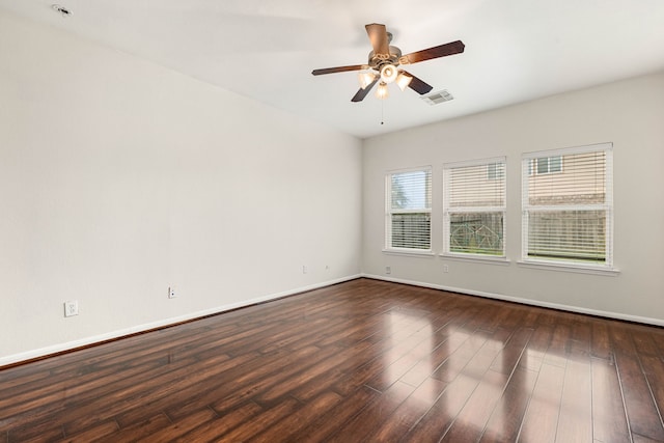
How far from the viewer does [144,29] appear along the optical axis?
2.60m

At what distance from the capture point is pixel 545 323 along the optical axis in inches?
133

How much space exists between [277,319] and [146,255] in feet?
5.17

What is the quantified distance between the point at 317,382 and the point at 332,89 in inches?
128

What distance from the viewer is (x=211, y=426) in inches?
65.5

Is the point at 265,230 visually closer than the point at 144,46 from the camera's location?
No

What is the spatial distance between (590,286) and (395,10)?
392cm

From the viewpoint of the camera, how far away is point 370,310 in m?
3.85

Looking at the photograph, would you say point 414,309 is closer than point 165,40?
No

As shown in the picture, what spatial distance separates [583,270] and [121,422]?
4.85 m

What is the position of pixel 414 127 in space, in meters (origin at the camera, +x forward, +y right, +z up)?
(5.25, 1.46, 1.68)

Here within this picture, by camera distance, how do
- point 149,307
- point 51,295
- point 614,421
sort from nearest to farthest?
1. point 614,421
2. point 51,295
3. point 149,307

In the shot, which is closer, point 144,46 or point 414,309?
point 144,46

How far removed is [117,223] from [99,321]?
94cm

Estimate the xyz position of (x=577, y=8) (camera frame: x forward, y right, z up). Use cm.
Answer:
(228, 189, 164)

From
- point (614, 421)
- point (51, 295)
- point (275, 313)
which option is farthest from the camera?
point (275, 313)

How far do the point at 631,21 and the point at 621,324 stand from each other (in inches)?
121

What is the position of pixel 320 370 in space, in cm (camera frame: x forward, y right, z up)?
(230, -9, -116)

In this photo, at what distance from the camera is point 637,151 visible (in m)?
3.41

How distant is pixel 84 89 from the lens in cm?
273

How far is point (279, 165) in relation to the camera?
4449 millimetres

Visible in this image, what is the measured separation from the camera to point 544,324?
3355 mm

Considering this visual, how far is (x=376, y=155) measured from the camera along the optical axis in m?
5.85
